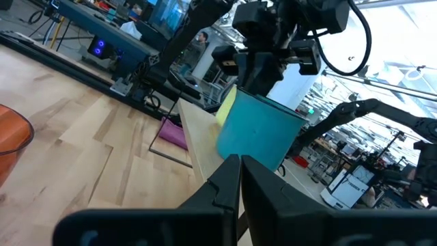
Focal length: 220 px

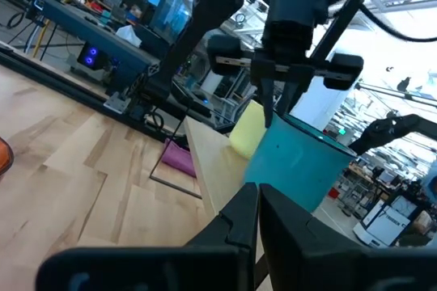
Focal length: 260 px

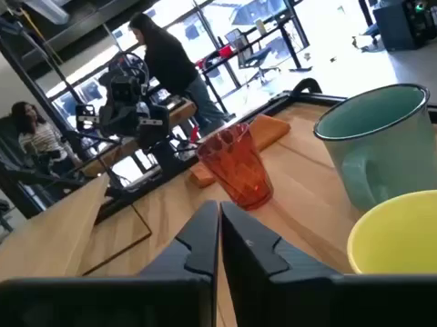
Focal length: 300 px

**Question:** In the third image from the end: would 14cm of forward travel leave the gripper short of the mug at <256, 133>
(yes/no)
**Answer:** yes

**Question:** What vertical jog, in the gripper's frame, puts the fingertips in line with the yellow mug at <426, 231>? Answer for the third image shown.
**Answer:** 5.4cm down

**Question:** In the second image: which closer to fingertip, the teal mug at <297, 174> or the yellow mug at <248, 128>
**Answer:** the teal mug

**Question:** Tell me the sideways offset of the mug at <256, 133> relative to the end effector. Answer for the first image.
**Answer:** 3.8cm to the right

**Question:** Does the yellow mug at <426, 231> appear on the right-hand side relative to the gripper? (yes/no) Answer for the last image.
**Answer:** yes

